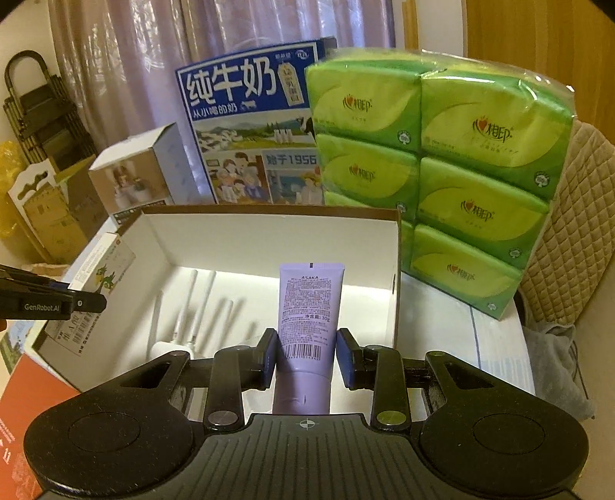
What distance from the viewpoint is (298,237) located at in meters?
0.320

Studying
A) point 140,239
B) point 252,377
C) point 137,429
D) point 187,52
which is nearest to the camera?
point 137,429

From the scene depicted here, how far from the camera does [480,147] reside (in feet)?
0.638

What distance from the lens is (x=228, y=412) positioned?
60 millimetres

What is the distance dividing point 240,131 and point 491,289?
39.1 centimetres

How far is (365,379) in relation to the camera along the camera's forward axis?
0.317 ft

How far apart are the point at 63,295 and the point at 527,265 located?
0.415 m

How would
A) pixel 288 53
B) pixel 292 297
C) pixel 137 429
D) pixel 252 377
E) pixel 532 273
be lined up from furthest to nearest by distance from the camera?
pixel 532 273, pixel 288 53, pixel 292 297, pixel 252 377, pixel 137 429

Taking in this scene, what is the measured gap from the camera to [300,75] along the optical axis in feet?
0.988

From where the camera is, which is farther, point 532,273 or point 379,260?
point 532,273

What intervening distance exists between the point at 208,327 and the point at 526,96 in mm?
406

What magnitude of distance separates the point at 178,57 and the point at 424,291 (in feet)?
4.728

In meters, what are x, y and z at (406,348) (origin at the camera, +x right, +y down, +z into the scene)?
(0.107, 0.088, 0.288)

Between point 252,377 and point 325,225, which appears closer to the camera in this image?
point 252,377

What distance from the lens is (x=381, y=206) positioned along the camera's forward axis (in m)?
0.316

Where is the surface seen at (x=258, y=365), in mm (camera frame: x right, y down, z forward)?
(-17, 35, 95)

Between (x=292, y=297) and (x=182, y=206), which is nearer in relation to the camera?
(x=292, y=297)

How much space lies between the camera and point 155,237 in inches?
15.36

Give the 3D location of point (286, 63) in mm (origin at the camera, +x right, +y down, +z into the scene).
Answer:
(-26, -252, 293)

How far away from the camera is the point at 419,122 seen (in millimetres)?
220

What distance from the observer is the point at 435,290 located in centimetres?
33.7

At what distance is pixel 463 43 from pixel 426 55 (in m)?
0.216

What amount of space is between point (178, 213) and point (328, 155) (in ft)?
0.660
